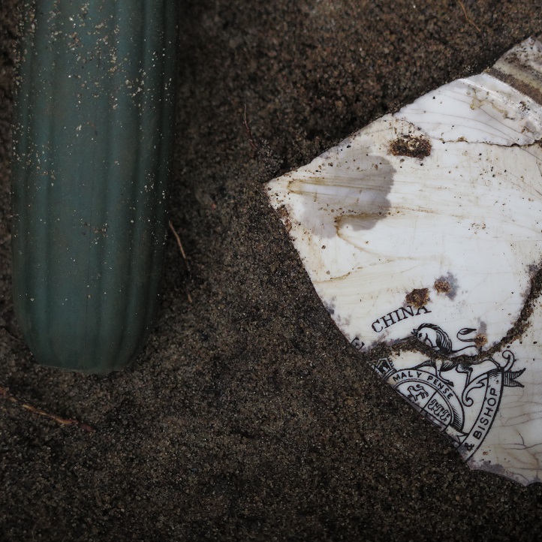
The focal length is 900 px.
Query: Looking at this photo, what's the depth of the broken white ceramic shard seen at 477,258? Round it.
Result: Around 19 centimeters.
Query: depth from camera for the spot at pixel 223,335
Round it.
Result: Around 19 centimeters.
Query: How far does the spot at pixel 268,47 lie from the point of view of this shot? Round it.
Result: Around 19 centimeters.
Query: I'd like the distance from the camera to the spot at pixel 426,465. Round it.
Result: Around 19 centimeters.
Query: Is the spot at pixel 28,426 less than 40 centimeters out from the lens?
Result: Yep.
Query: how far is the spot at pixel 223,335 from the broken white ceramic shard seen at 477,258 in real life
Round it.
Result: Around 6 centimeters.
